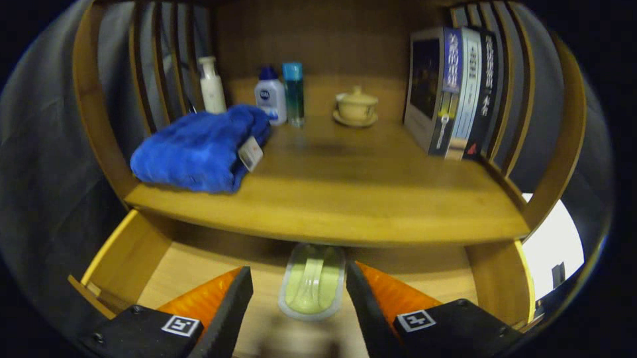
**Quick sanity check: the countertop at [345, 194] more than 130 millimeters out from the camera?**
Yes.

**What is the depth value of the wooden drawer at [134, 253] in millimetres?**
205 millimeters.

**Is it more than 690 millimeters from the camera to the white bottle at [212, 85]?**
No.

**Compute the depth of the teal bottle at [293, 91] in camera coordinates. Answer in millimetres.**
376 millimeters.

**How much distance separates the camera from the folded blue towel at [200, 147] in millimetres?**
224 millimeters.

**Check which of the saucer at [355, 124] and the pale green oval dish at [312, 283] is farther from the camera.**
The saucer.

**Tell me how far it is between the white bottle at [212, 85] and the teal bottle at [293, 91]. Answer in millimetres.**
170 millimeters.

